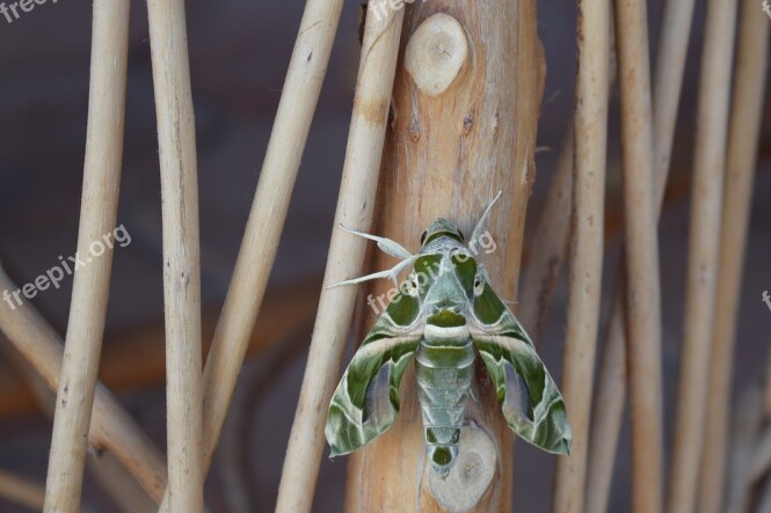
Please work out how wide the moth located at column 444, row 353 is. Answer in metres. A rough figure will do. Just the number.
0.06
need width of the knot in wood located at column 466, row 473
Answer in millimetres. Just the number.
15
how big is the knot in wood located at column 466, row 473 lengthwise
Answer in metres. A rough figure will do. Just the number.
0.02
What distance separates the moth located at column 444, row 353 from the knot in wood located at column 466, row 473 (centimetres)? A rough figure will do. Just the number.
3
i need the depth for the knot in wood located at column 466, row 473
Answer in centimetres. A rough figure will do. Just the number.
36
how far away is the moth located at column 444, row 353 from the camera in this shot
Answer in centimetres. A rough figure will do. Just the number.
35
